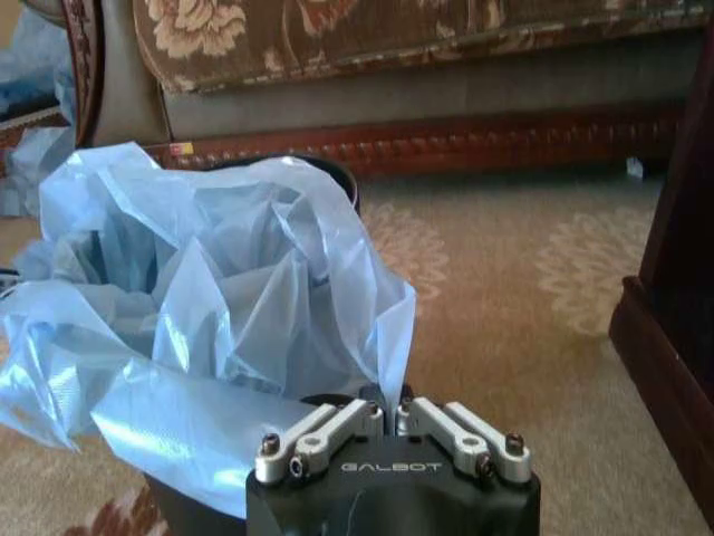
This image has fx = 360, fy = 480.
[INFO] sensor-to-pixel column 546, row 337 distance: 53.7 cm
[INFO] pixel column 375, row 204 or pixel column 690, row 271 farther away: pixel column 375, row 204
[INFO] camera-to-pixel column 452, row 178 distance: 96.0 cm
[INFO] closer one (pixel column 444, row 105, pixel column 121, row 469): pixel column 121, row 469
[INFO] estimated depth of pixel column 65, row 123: 124.2 cm
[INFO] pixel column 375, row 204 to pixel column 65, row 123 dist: 113.5 cm
